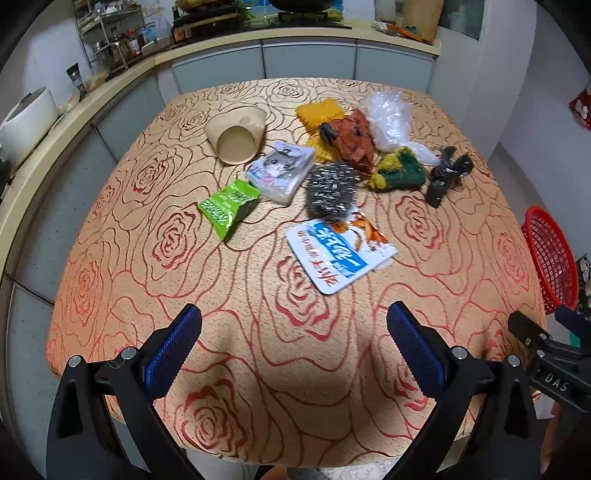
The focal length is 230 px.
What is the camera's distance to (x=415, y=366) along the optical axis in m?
0.07

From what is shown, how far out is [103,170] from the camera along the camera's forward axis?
1.397 ft

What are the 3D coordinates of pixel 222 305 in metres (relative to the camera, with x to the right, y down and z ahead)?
(-0.059, 0.052, 0.177)

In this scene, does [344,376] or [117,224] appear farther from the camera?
[117,224]

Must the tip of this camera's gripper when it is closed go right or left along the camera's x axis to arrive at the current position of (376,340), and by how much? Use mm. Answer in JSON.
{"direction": "right", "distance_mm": 65}

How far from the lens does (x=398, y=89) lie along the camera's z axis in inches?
16.08

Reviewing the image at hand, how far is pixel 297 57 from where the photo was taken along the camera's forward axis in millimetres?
648

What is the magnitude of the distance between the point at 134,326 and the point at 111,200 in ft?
0.68

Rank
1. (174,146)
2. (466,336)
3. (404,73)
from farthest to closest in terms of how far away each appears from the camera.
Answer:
(404,73), (174,146), (466,336)

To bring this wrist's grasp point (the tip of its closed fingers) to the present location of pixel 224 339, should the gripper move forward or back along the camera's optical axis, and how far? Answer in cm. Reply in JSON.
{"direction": "forward", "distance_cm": 3.2}

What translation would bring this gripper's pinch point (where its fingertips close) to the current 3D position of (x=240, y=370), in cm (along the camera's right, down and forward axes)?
(-4.0, 6.3, 1.9)

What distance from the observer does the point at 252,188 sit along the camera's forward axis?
0.735 feet

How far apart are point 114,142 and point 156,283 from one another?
56.5 cm

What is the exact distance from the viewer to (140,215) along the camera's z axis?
236 mm

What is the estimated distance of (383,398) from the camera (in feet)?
0.43

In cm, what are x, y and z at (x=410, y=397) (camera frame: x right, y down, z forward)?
(9.1, 12.1, 13.0)

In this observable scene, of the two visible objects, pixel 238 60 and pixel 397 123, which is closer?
pixel 397 123

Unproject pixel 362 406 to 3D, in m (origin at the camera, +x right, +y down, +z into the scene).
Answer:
(0.052, 0.122, 0.131)

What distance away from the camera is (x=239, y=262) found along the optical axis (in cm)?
19.7

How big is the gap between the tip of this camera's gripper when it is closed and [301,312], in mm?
48

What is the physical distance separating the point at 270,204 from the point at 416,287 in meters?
0.16

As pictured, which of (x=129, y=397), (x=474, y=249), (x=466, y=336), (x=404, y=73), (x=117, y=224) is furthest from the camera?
(x=404, y=73)

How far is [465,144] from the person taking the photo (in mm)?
296

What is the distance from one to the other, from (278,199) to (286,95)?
284mm

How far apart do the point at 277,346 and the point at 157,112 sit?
3.109 feet

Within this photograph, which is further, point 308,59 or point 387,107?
point 308,59

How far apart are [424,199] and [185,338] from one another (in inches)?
10.33
